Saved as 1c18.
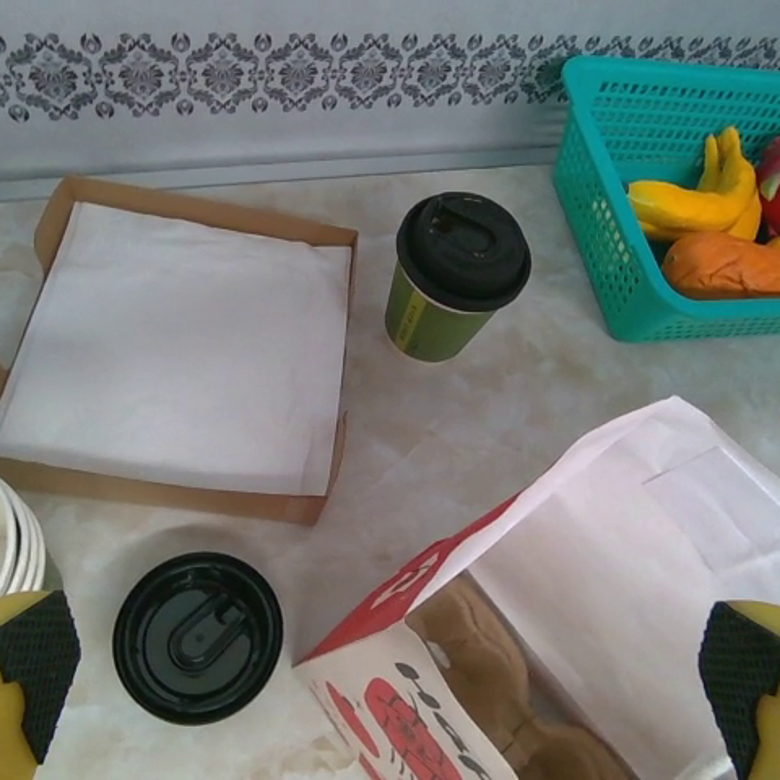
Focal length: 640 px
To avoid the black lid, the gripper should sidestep right.
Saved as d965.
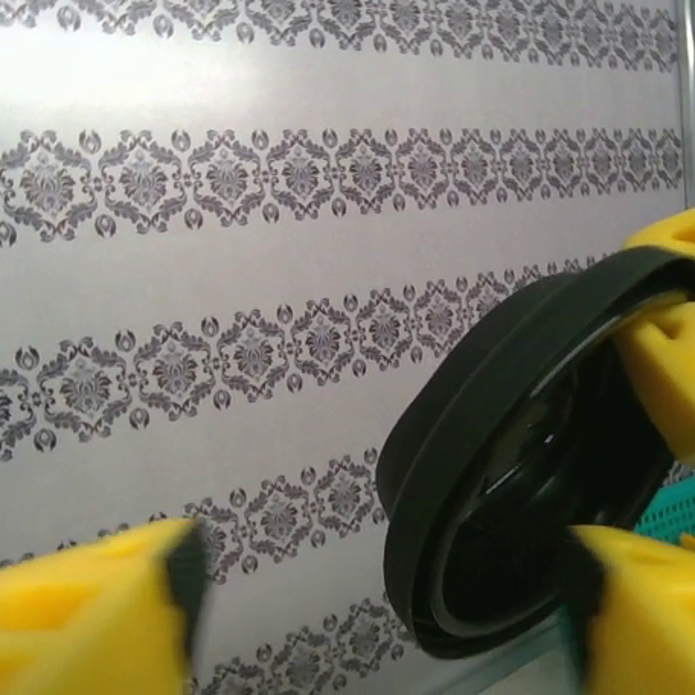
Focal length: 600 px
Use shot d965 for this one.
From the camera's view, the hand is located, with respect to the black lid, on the left.
